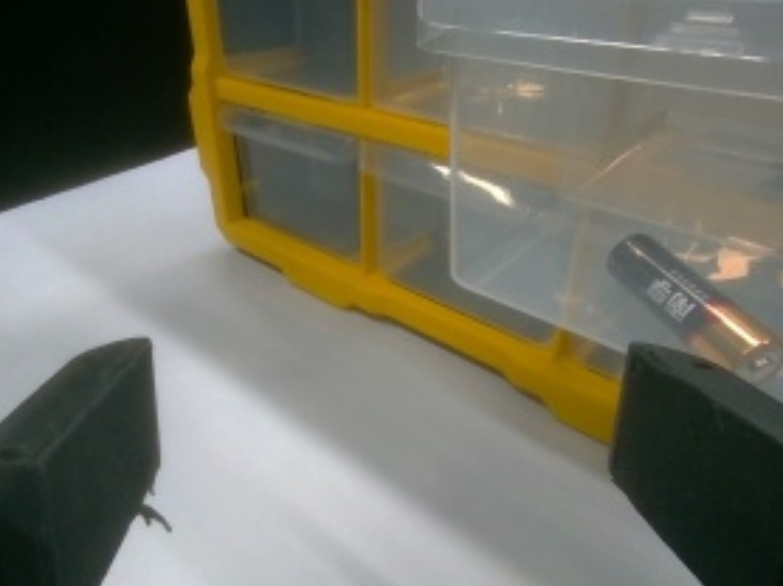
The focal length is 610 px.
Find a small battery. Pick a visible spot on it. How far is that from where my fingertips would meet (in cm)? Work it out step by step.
Where the fingertips would meet: pixel (376, 365), depth ≈ 11.2 cm
Small battery: pixel (725, 336), depth ≈ 12.6 cm
Ahead = object depth - fingertip depth = 12.6 - 11.2 = 1.4 cm
Right of the fingertips ≈ 7.3 cm
Down from the fingertips ≈ -0.5 cm
Distance = √(ahead² + right² + down²) = √(1.4² + 7.3² + (-0.5)²) = 7.4 cm
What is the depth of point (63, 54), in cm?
52.9
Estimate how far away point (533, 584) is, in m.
0.221
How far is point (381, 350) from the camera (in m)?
0.338
